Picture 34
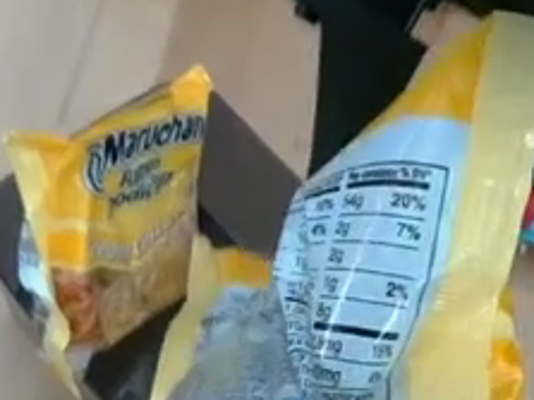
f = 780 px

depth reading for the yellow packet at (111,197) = 31 cm.
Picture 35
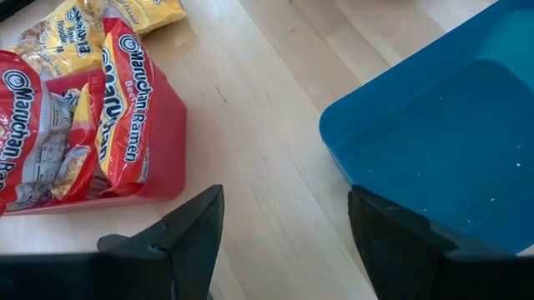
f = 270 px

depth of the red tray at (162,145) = 22 cm.
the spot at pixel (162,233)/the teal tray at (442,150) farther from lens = The teal tray at (442,150).
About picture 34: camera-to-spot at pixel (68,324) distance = 30 cm.
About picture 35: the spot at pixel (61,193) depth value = 20 cm.
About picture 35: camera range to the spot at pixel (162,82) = 23 cm.
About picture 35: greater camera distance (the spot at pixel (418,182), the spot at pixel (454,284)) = The spot at pixel (418,182).
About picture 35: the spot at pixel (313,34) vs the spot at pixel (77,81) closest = The spot at pixel (77,81).
